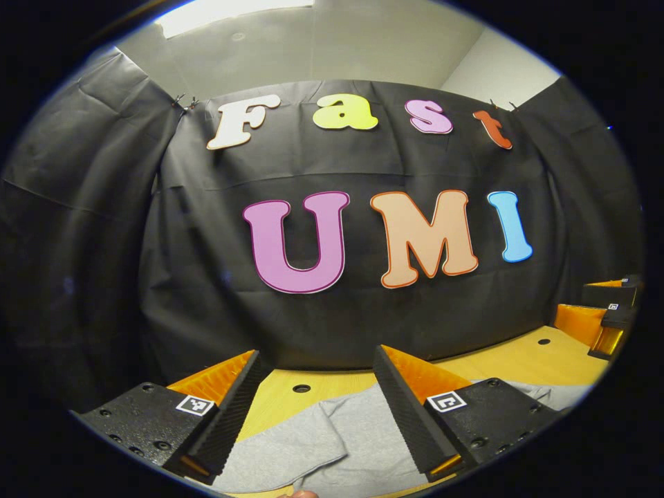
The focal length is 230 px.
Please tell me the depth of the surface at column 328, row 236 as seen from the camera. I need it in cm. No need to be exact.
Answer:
62 cm
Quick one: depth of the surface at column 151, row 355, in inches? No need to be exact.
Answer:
19 in
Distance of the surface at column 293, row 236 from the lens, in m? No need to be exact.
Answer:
0.64 m
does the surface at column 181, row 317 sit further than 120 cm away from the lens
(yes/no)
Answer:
no
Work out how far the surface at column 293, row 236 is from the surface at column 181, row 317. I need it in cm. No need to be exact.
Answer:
48 cm
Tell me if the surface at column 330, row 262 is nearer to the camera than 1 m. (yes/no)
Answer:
yes
